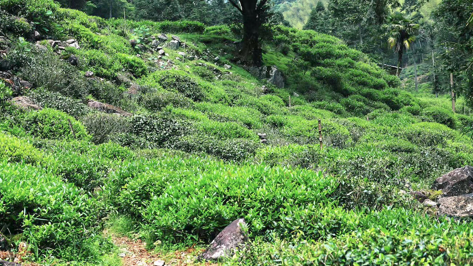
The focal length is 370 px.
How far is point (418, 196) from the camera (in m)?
6.602
